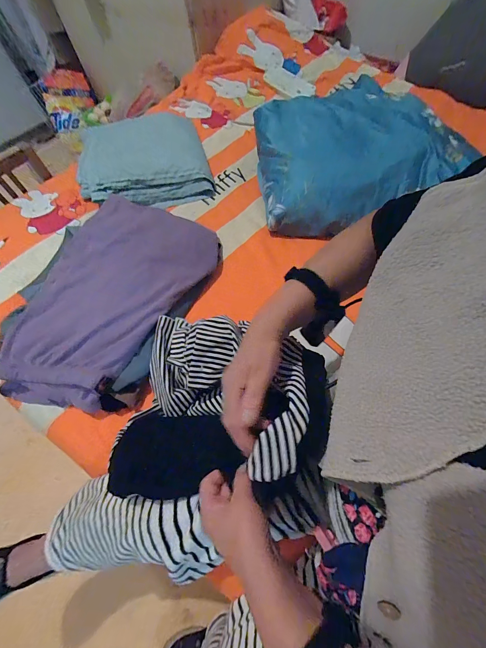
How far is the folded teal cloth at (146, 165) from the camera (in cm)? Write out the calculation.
Edge pixels: (77, 171), (211, 172)
Physical size ≈ 36.6 cm
Size in the image = √((211 − 77)² + (172 − 171)²) = 134 px
Focal length ≈ 290 px
Depth = focal length × physical size ÷ size in the image = 290 × 36.6 ÷ 134 = 79.2 cm
